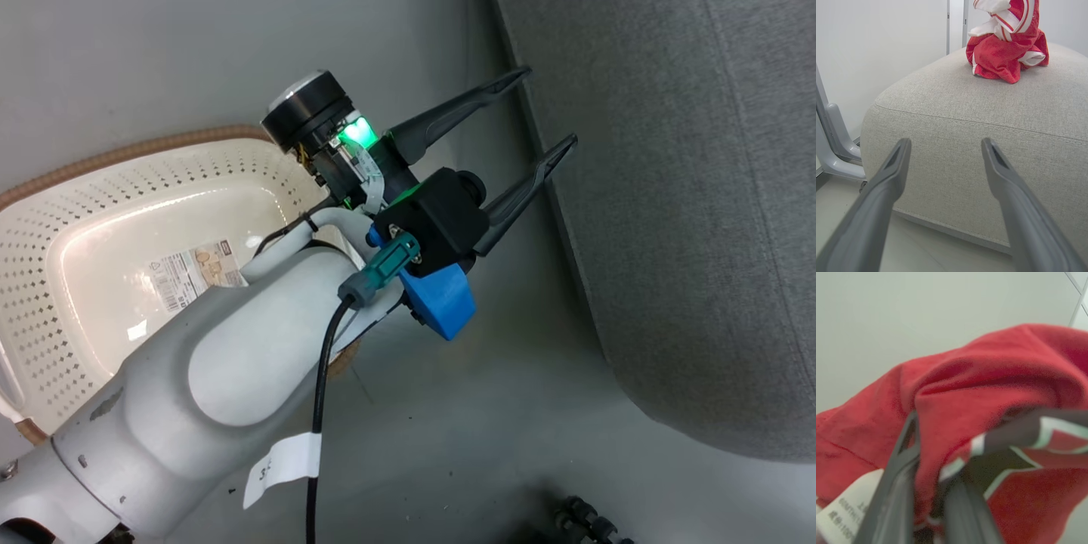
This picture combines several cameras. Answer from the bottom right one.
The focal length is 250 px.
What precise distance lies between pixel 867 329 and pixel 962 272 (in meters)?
0.311

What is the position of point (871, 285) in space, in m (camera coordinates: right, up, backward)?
(-0.172, 0.261, -0.506)

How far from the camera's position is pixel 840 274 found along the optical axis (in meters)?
0.456

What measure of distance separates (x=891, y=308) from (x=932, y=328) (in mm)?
134

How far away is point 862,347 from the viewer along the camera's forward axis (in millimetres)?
539

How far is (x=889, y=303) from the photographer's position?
548 mm

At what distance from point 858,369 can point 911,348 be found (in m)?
0.150

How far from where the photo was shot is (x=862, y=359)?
54.7 centimetres

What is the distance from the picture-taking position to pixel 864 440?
110 mm

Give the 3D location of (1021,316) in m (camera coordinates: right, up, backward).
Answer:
(0.249, 0.332, -0.908)

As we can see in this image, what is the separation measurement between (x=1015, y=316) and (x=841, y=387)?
65.3cm

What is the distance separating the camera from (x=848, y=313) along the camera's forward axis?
0.495 m

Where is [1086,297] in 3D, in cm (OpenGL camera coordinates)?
(56.2, 46.5, -105.4)

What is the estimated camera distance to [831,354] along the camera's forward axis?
49.8 cm

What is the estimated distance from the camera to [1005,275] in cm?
77.8

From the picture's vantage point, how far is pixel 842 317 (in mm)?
489

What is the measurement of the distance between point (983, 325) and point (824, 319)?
0.483m
